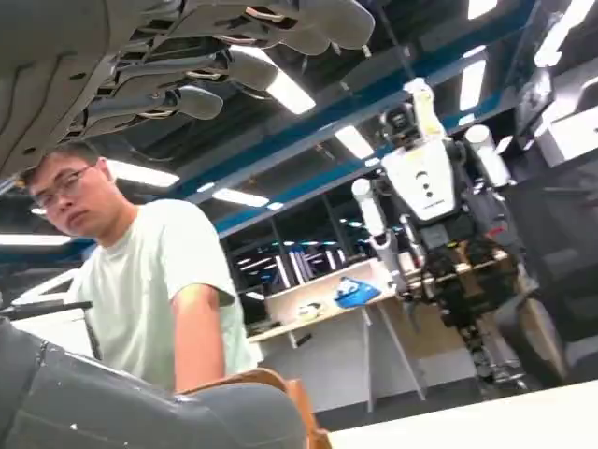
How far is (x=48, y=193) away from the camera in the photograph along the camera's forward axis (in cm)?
79.6

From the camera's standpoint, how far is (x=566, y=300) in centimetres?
119.6

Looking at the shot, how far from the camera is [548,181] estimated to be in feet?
4.144

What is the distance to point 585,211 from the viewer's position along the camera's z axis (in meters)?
1.214

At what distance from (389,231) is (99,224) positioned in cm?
145.3

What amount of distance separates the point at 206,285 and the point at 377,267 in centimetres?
215.6

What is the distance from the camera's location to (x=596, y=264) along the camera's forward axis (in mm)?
1183

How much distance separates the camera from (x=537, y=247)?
1231 millimetres

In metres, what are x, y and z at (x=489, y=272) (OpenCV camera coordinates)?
(0.842, 0.215, 1.882)

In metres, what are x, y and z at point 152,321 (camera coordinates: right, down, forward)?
(-0.313, 0.207, 0.840)

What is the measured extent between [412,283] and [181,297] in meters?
1.533

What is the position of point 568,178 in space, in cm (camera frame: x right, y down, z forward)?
(78.1, -13.5, 124.9)

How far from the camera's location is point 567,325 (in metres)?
1.197

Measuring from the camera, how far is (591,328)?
1.184 meters

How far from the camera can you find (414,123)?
201.1 centimetres
